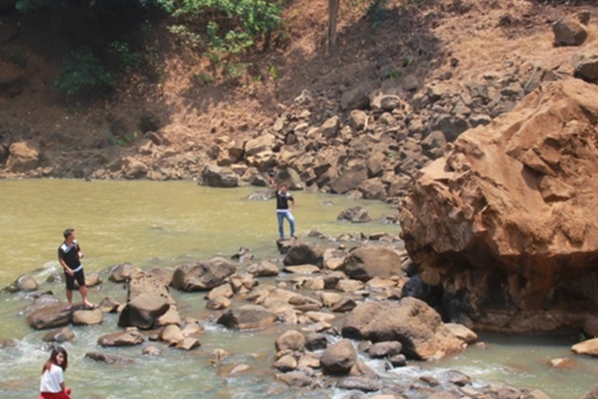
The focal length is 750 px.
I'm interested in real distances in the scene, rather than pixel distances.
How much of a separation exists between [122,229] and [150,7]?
18.7 metres

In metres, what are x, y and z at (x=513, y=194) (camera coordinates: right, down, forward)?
(3.16, -0.07, 11.13)

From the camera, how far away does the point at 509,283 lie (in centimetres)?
1138

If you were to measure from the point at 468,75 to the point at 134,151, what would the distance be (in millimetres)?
13337

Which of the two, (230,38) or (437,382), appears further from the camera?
(230,38)

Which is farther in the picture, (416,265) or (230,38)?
(230,38)

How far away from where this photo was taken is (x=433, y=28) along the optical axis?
3079 centimetres

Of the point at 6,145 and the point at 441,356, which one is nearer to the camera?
the point at 441,356

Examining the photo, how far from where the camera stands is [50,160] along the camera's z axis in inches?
1185

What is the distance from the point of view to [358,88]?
1143 inches

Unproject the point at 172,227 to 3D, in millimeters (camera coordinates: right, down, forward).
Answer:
(-3318, 735, 19593)

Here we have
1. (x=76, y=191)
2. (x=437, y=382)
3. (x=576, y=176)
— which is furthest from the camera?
(x=76, y=191)

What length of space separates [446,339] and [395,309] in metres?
0.82

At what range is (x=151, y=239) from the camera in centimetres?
1813

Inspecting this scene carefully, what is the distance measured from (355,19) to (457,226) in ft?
80.6

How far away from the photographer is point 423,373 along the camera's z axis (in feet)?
32.0

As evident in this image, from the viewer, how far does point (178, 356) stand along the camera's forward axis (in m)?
10.6

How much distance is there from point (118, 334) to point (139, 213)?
10867 mm

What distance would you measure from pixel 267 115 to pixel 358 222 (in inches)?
493

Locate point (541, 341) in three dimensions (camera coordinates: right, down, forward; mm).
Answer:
(3538, 2073, 11042)

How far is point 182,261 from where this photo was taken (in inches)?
628

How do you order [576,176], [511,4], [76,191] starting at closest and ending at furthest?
[576,176] < [76,191] < [511,4]

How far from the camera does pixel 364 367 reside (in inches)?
385
